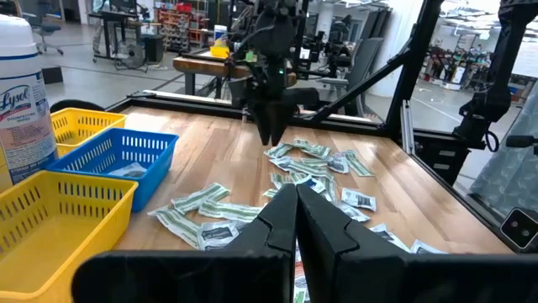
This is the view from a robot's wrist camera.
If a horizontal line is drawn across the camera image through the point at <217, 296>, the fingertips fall above it.
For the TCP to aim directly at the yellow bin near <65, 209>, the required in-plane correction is 25.4 cm left and 11.6 cm down.
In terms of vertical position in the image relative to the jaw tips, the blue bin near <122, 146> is further up.
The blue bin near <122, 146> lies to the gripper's left.
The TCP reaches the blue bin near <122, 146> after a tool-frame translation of 25.9 cm left, 8.7 cm down and 33.1 cm forward.
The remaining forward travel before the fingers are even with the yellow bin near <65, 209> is 18.1 cm.
